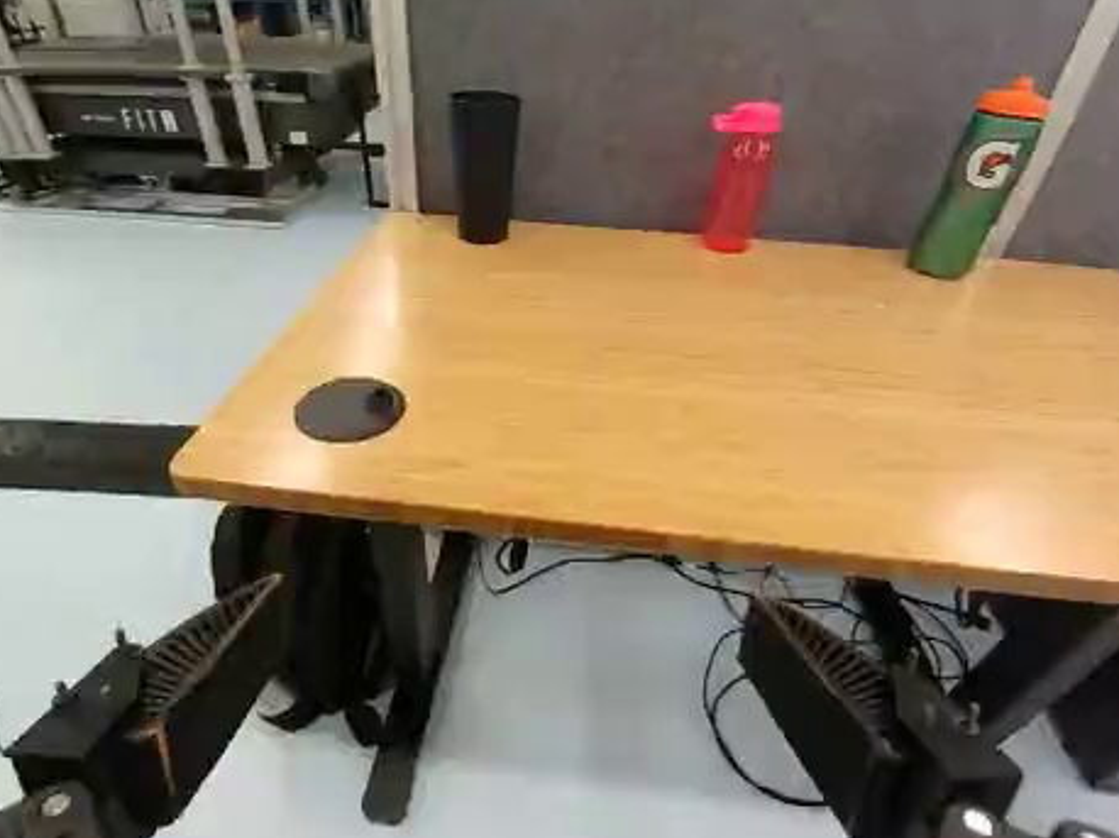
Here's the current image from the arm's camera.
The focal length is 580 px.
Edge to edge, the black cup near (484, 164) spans 7.5 cm.
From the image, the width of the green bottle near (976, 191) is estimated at 7.2 cm.
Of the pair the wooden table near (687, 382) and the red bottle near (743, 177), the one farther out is the red bottle.
